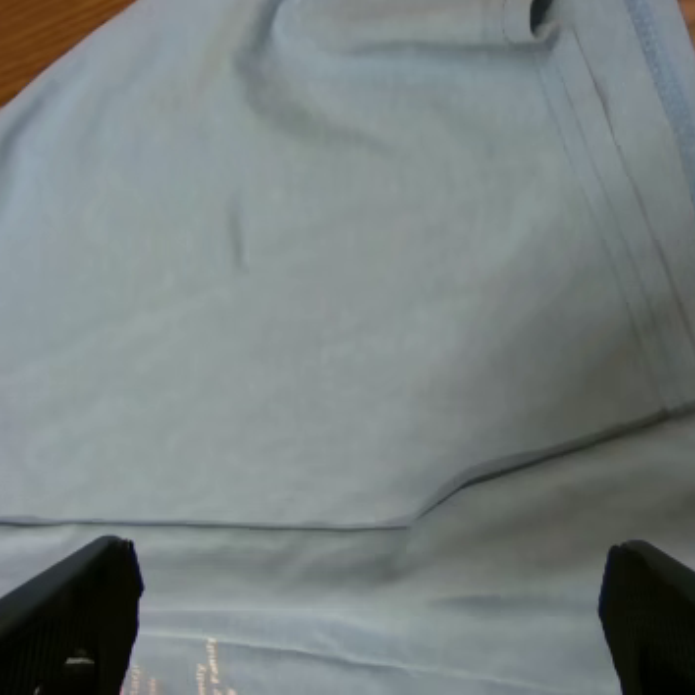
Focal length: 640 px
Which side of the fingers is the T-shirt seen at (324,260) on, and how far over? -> 19 mm to the left.
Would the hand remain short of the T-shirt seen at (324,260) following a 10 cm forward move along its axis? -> Yes.
